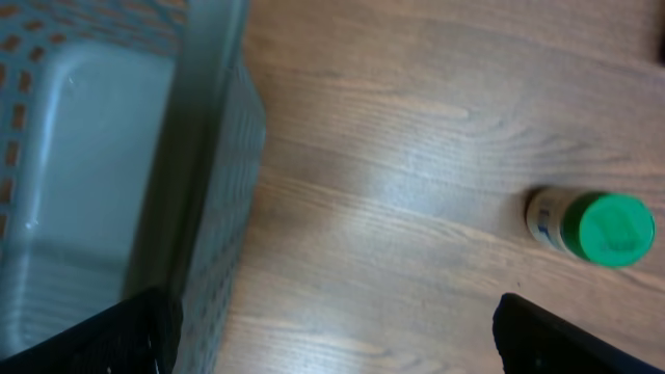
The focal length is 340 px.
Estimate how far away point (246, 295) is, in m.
0.386
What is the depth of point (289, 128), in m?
0.370
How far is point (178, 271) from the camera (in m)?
0.110
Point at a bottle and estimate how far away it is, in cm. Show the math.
Location: (592, 223)
Opposite edges: (585, 260), (595, 191)
Apparent span = √((595 - 585)² + (260 - 191)²) = 70 px
Physical span ≈ 6.2 cm
Depth = focal length × physical span / apparent span = 340 × 6.2 / 70 = 30.1 cm
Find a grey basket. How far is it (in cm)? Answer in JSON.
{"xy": [132, 113], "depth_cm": 36.6}
